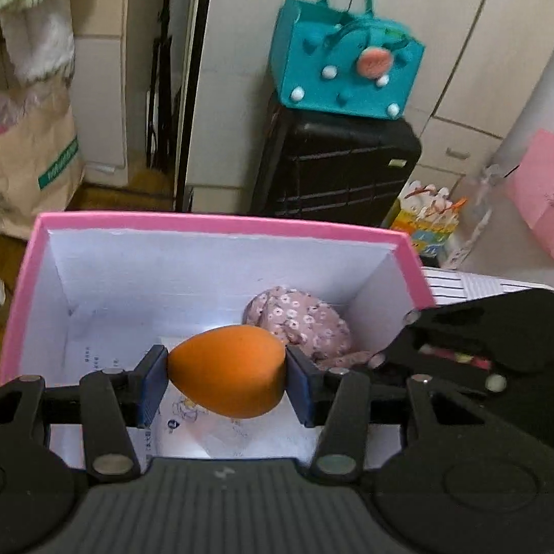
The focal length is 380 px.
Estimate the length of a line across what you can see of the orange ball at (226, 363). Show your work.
True span ≈ 3.5 cm
Endpoints: (226, 326), (226, 416)
Apparent span = 416 − 326 = 90 px
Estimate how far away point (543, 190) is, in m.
0.72
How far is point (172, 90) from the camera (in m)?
1.07
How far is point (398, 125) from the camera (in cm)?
75.0
